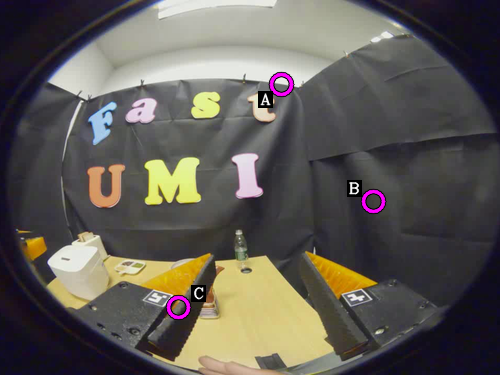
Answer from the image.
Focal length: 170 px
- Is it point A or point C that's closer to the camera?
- I'd say point C.
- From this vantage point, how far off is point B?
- The depth is 0.660 meters.
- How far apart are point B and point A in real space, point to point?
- Roughly 1.255 meters in a straight line.
